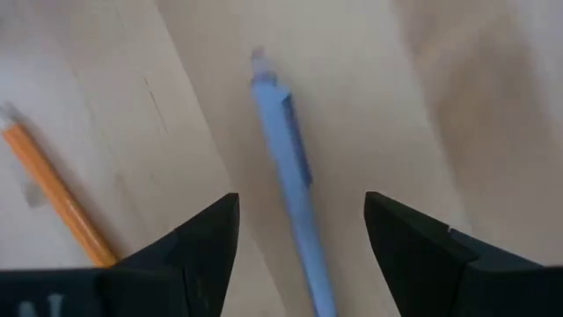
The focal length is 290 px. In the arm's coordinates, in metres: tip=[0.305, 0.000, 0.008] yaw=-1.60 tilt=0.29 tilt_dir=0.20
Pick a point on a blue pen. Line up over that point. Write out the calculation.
Blue pen: at (295, 184)
Going straight down, the gripper lands at: (309, 200)
Gap right in the picture ≈ -0.006 m
Gap up in the picture ≈ 0.007 m
Picture right, in the arm's axes = (cos(yaw), sin(yaw)) = (cos(-1.60), sin(-1.60)) = (-0.029, -1.000)
Picture up, in the arm's axes = (-sin(yaw), cos(yaw)) = (1.000, -0.029)
Move = gap right · picture right + gap up · picture up = -0.006 · (-0.029, -1.000) + 0.007 · (1.000, -0.029) = (0.007, 0.006) m
New position = tip + move = (0.305, 0.000) + (0.007, 0.006) = (0.312, 0.006) m
Length of the move = √(0.007² + 0.006²) = 0.009 m
Lined up already (within 0.02 m)? 0.009 < 0.02, so yes
